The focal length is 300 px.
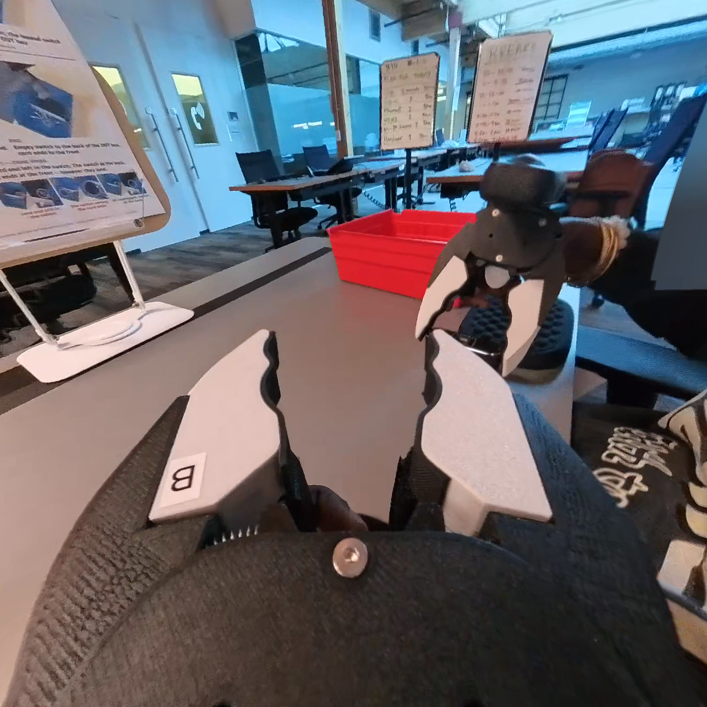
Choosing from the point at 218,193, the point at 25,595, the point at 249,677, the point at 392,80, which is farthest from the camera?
the point at 218,193

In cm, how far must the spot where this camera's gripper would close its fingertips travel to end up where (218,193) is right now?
581.3

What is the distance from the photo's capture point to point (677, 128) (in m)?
1.45

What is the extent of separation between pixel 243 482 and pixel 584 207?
2278mm

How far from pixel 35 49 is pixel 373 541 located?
0.68 m

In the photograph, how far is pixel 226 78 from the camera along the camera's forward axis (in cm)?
453.1

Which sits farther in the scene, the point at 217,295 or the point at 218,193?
the point at 218,193

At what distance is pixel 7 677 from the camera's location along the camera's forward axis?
164mm

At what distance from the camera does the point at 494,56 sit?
3.707 ft

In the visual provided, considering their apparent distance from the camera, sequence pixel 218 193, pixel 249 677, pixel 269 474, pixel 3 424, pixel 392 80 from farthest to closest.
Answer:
pixel 218 193 → pixel 392 80 → pixel 3 424 → pixel 269 474 → pixel 249 677

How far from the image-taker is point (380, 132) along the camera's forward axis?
55.41 inches

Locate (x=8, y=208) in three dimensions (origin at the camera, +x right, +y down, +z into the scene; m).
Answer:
(-0.423, -0.178, 0.363)

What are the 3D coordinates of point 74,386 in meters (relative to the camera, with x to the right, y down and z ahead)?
(-0.367, 0.043, 0.391)

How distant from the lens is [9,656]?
17.2 cm

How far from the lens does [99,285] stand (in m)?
3.11

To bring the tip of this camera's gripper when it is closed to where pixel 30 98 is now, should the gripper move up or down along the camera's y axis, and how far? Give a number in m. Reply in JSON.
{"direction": "up", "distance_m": 0.315}

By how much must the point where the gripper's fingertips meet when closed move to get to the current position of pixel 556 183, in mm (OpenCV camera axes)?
(135, -103, 53)

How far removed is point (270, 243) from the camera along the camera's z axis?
3.81 metres

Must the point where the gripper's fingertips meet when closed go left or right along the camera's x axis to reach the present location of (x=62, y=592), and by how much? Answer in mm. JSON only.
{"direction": "left", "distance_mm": 47}

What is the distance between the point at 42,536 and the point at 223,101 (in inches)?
243.56

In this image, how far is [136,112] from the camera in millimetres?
3720

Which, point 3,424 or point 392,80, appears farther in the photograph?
point 392,80

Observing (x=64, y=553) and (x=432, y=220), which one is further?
(x=432, y=220)

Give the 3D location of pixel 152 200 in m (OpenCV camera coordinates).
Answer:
(-0.331, -0.251, 0.488)

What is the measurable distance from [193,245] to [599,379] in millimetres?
4886

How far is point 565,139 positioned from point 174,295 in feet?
9.38

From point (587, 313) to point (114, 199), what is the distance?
2.17 meters
